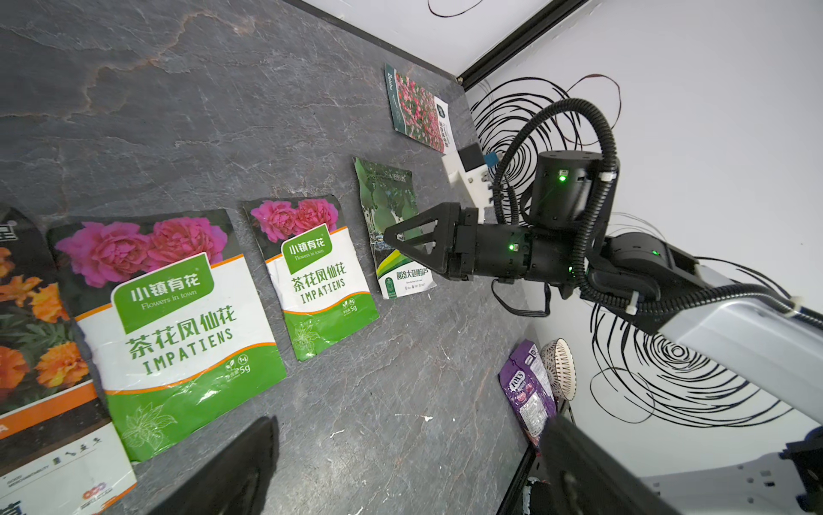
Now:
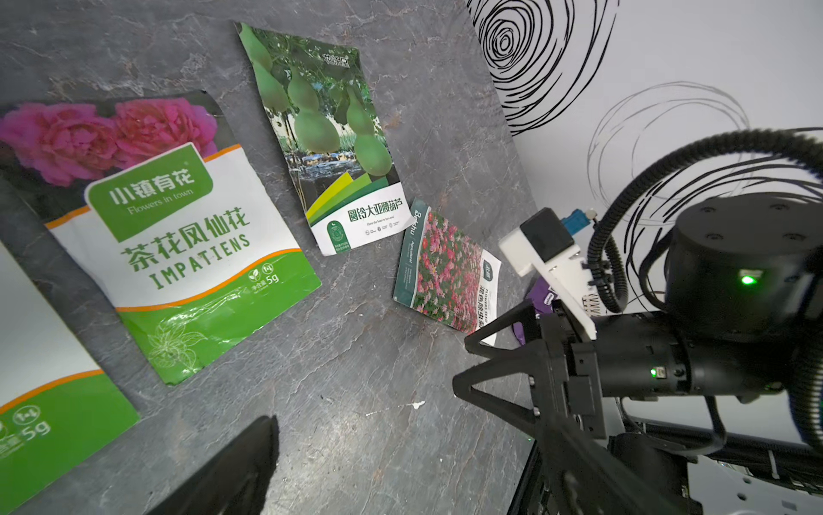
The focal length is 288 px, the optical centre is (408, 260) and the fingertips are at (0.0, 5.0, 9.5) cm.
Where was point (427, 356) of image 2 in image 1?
[436, 383]
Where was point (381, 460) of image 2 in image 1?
[401, 452]
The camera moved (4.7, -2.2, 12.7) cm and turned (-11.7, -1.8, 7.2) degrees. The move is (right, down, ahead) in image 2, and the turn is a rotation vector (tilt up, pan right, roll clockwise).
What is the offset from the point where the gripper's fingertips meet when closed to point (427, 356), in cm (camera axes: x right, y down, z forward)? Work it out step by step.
In image 1: (436, 383)
Lens distortion: small, but non-square pixels can throw off triangulation
Depth by eye ≈ 29.2 cm
Right of the camera ≈ 1.9 cm
Down from the camera ≈ 9.1 cm
From the fingertips = (right, down, depth) − fingertips = (1.9, 9.1, 29.2) − (0.0, 5.0, 9.5) = (1.9, 4.1, 19.7) cm
Would the fingertips close on that exact spot? no
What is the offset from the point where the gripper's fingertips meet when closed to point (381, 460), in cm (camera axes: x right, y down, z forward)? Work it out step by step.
In image 1: (401, 452)
Lens distortion: small
With the camera's turn undone = (401, 452) rotated by (11.7, 1.8, -7.2) degrees = (429, 375)
Shift in y = 375 − 460 = -85 px
Pixels from centre = 375 − 260 = 115 px
Depth = (focal length × move down − pixels from centre × move ahead) / shift = (288 × (-2.2) − 115 × 12.7) / (-85) = (-633.6 − 1460.5) / (-85) = -2094.1 / (-85) = 24.6 cm
Right of the camera ≈ -2.3 cm
Down from the camera ≈ 16.0 cm
From the fingertips = (right, down, depth) − fingertips = (-2.3, 16.0, 24.6) − (0.0, 5.0, 9.5) = (-2.3, 11.0, 15.1) cm
Would the fingertips close on that exact spot? no
